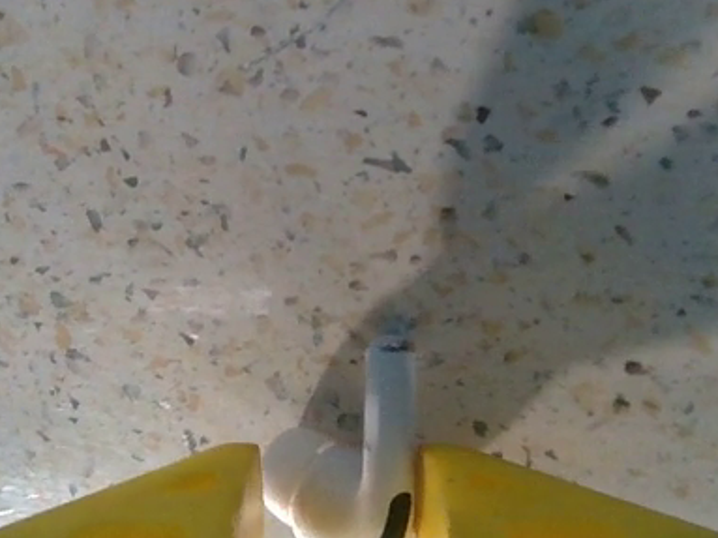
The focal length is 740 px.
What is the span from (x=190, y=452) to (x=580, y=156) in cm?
7.2

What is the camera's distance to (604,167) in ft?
0.261

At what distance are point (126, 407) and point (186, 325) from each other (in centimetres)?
2.0

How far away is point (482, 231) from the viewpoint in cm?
8.6

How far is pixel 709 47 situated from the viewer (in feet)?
0.235

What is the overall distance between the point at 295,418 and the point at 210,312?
0.020 metres

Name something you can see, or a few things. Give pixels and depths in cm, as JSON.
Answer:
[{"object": "bud", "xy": [355, 499], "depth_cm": 9.5}]

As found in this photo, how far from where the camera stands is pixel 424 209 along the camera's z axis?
0.283 ft

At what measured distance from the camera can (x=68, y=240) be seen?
0.101 m

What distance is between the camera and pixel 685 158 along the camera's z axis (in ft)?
0.253

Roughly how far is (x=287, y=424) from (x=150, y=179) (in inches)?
1.56

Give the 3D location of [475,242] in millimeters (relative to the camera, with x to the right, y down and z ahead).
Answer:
(14, -3, 87)

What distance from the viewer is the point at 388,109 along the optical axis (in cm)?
8.2

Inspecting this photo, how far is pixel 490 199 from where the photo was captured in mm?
84

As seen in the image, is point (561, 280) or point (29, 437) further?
point (29, 437)

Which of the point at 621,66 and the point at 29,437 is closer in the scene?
the point at 621,66

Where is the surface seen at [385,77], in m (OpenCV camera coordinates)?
(0.003, -0.021, 0.080)

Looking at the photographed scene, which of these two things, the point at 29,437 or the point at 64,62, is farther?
the point at 29,437
